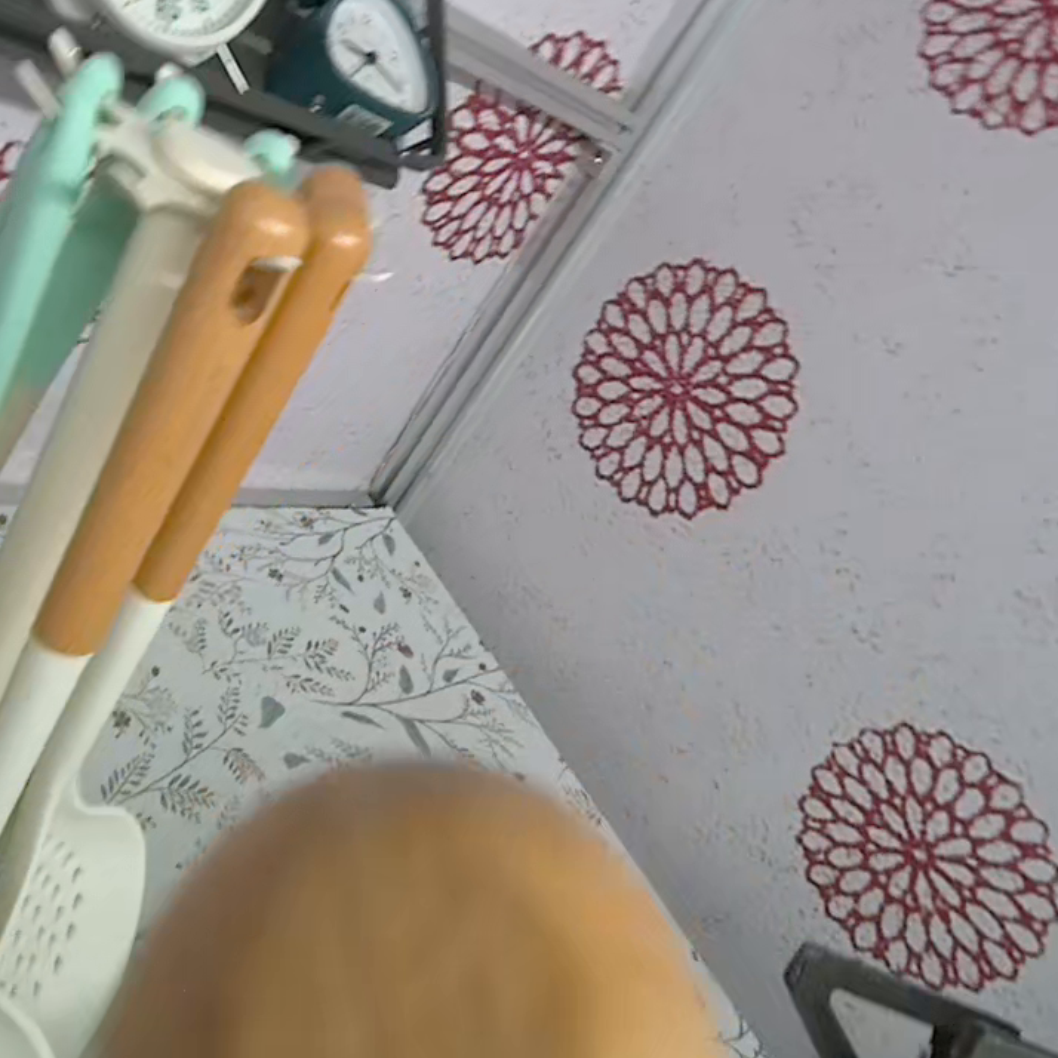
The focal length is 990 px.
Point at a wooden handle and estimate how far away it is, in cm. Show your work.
Position in the image: (224, 305)
Edge pixels: (58, 652), (279, 191)
Apparent size = sqrt((279 - 58)^2 + (652 - 191)^2) = 511 px
Real size ≈ 12.6 cm
Depth = focal length * real size / apparent size = 990 * 12.6 / 511 = 24.4 cm
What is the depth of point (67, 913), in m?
0.362
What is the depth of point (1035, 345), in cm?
67.6
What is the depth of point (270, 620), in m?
0.768
